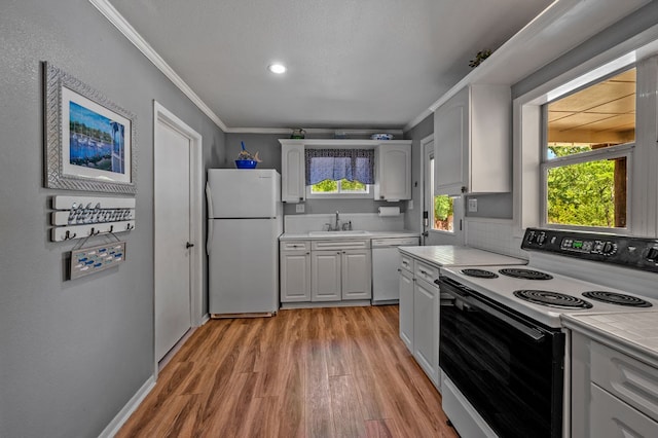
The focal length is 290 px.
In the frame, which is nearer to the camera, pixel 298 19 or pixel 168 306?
pixel 298 19

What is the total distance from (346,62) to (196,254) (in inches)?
94.3

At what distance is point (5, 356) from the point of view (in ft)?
3.56

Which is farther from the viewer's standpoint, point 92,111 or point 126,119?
point 126,119

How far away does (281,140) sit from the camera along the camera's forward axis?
13.0 ft

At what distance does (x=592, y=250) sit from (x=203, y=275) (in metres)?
3.30

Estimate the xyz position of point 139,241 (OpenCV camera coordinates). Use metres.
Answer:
(-1.28, 0.15, 1.99)

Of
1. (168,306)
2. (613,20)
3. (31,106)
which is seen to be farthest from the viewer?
(168,306)

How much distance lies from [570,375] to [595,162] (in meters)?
1.27

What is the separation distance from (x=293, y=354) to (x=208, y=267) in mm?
1506

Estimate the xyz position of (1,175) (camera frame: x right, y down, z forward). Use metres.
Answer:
(-1.21, -0.16, 1.08)

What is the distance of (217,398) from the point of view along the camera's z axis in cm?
200

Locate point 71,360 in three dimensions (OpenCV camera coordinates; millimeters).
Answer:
(-1217, 668, 1390)

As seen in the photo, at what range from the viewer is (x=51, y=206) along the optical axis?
129 centimetres

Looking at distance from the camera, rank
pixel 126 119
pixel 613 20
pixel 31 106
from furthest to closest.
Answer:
pixel 126 119 → pixel 613 20 → pixel 31 106

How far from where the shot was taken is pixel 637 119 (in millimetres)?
1386

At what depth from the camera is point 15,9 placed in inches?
44.8

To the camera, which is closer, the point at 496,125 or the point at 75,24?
the point at 75,24

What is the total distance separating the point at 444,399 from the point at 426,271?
2.62 feet

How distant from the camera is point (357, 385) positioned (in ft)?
6.98

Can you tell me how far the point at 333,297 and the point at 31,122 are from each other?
124 inches

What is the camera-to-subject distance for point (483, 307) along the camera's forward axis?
1.40 meters

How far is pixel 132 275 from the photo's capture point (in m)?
1.91
